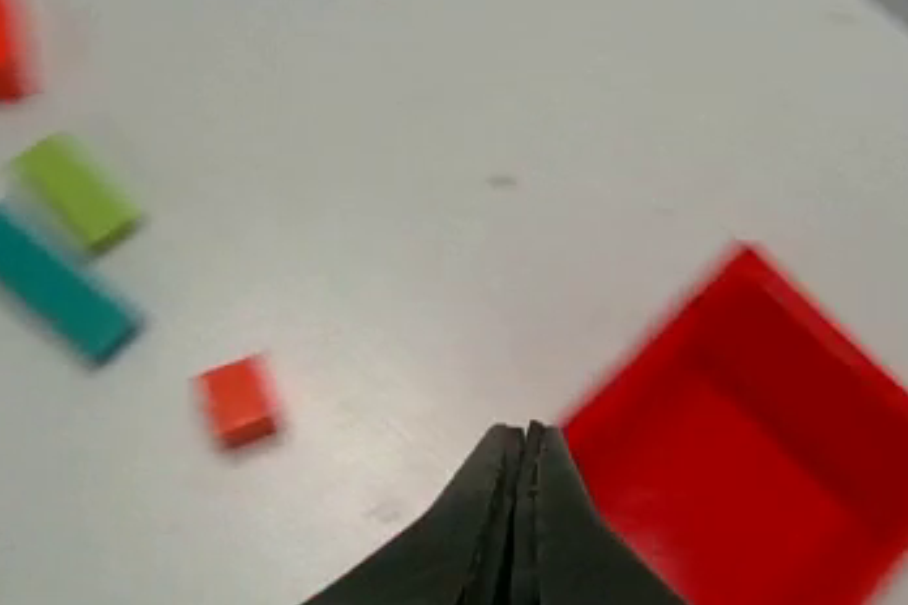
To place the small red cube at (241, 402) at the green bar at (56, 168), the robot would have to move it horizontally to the left in the image.
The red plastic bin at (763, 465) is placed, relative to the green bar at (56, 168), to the right in this shot.
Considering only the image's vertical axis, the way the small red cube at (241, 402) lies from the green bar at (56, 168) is down.
